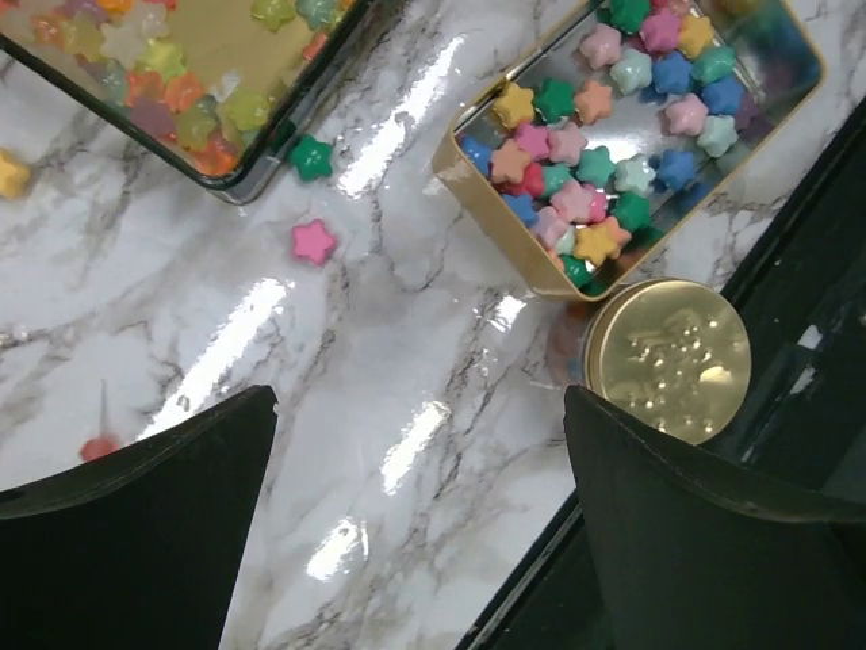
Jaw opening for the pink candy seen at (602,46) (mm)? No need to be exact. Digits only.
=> 22
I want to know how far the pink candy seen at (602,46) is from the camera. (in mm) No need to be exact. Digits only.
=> 292
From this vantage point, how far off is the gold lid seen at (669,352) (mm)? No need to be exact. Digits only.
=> 253
